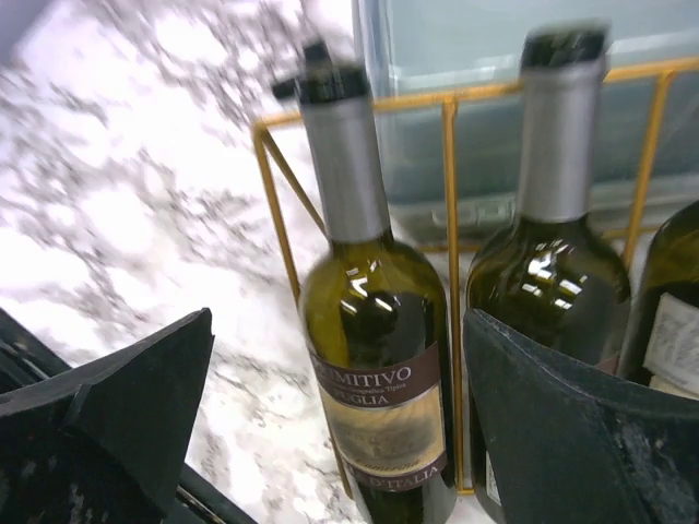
1. How far off is the gold wine rack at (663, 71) from the hand's fingertips, in millimeters?
159 mm
2. How far forward must the end effector still travel before its fingertips come level with the wine bottle at (372, 306), in millimeters?
25 mm
3. Please say if the wine bottle at (372, 306) is on the left or right of the tool.
right
